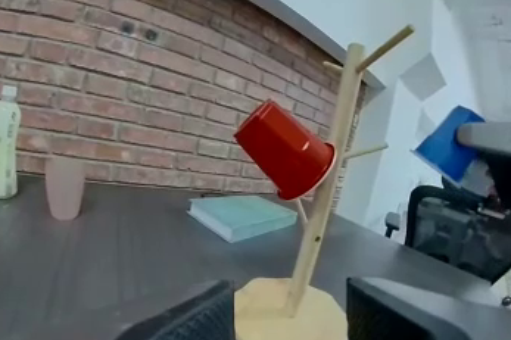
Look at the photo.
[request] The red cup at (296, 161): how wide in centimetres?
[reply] 5.3 centimeters, roughly.
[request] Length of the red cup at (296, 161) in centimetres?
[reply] Best guess, 8.2 centimeters.
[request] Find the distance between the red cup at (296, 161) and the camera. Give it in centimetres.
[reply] About 18.8 centimeters.
